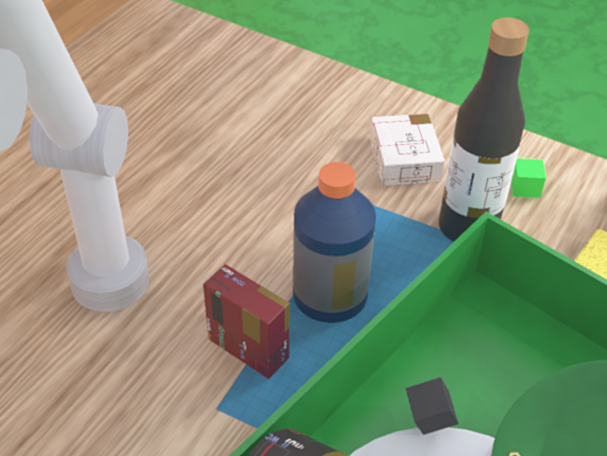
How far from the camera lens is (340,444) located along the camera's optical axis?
0.733 m

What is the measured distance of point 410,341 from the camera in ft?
2.644

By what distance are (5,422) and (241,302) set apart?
0.221 metres

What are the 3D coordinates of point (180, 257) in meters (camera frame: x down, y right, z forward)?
(0.028, -0.120, 0.875)

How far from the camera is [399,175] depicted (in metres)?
0.941

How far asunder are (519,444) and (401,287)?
19.7cm

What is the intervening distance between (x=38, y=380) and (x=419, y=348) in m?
0.332

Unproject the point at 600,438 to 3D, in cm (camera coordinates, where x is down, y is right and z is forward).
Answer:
(15.7, 22.2, 68.3)

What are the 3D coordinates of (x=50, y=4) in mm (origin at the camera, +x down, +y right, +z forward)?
(-263, -299, 1060)

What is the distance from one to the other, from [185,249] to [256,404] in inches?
7.51

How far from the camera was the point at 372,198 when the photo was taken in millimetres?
936

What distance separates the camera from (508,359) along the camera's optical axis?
2.607 feet

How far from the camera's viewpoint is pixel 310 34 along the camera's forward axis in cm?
229.8

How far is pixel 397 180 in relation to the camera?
3.100 feet

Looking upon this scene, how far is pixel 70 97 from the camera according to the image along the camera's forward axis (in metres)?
0.641

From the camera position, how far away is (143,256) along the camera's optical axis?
830mm
